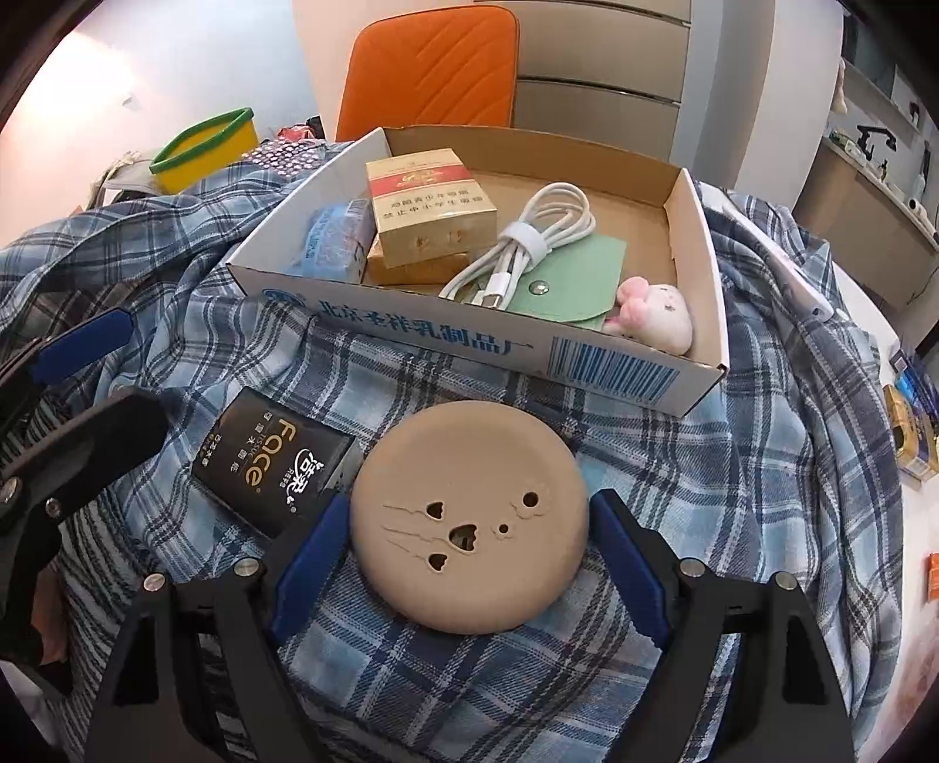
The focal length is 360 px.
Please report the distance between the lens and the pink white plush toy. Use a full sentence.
From the lens, the pink white plush toy is about 13.5cm away.
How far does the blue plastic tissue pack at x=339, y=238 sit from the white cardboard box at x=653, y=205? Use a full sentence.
The distance separating the white cardboard box at x=653, y=205 and the blue plastic tissue pack at x=339, y=238 is roughly 21.9cm.
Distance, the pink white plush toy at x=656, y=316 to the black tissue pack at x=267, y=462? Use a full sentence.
The distance from the pink white plush toy at x=656, y=316 to the black tissue pack at x=267, y=462 is 16.4cm.
